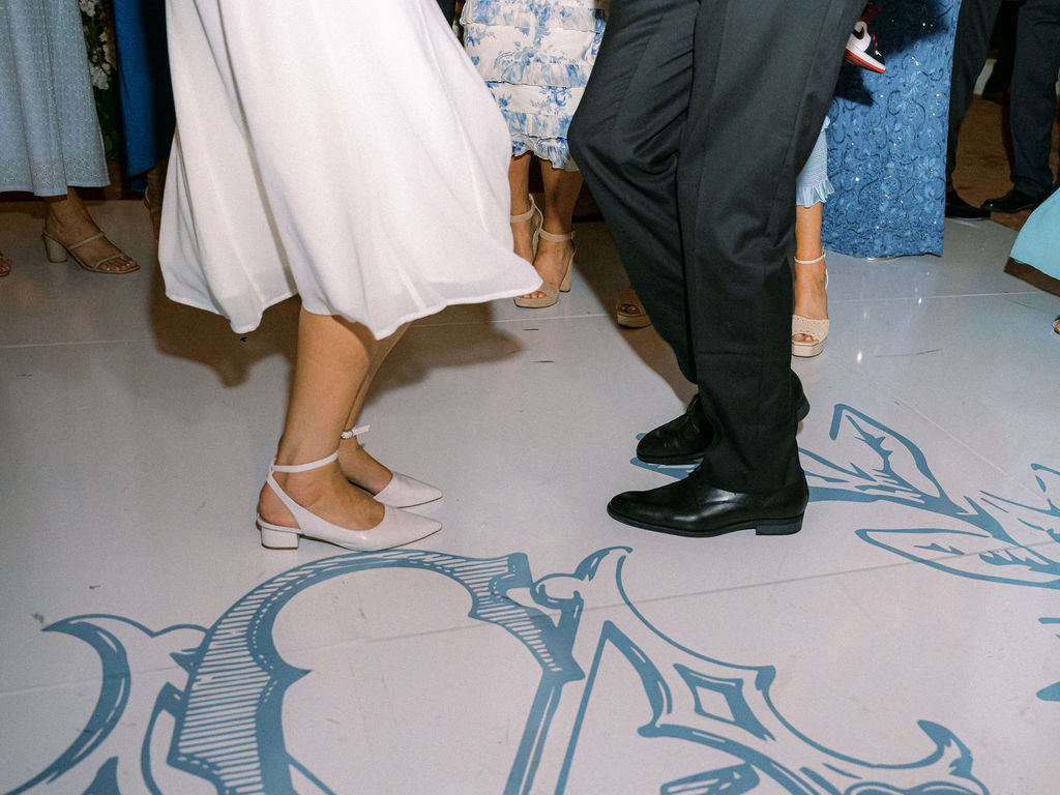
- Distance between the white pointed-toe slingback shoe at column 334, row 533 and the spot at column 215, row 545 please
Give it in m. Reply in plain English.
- The segment joining the white pointed-toe slingback shoe at column 334, row 533 and the spot at column 215, row 545 has a length of 0.17 metres.
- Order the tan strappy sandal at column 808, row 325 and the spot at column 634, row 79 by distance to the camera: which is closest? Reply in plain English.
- The nearer to the camera, of the tan strappy sandal at column 808, row 325 and the spot at column 634, row 79, is the spot at column 634, row 79.
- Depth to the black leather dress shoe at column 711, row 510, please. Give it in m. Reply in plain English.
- The scene depth at the black leather dress shoe at column 711, row 510 is 2.23 metres.
